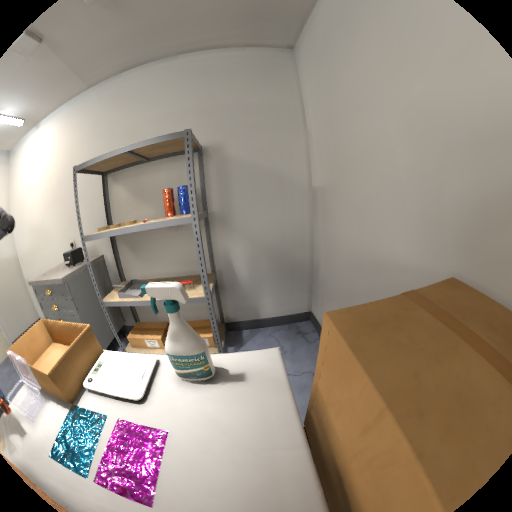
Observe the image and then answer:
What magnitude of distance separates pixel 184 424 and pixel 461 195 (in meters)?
0.888

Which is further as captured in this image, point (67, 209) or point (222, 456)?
point (67, 209)

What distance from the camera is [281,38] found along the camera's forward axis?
869 millimetres

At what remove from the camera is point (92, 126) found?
1.033m

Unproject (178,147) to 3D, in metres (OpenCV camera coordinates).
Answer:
(-0.542, -0.759, 1.144)

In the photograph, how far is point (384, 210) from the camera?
675 mm

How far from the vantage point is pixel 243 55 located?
101.9cm

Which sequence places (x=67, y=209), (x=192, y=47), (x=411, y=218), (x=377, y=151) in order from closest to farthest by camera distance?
1. (x=411, y=218)
2. (x=377, y=151)
3. (x=192, y=47)
4. (x=67, y=209)

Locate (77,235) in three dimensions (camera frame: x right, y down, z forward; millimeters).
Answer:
(-1708, -196, 1305)

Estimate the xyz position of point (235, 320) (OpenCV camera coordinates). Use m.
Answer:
(-0.187, 0.587, 1.702)

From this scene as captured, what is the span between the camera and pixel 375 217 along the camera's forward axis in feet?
2.444

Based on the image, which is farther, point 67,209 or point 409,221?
point 67,209

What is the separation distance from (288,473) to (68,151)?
2.475m

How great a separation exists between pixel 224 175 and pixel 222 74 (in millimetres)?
913

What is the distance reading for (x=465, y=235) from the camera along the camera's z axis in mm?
310

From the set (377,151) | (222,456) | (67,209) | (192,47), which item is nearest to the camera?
(222,456)

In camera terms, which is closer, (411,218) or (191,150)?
(411,218)

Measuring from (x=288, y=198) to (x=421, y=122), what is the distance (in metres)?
1.117

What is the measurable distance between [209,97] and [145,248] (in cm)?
132.5

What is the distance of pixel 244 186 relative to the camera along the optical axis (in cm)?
137.9

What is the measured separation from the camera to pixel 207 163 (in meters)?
1.299

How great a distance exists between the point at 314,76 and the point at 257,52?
64.4 cm

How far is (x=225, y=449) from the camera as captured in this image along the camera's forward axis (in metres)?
0.234
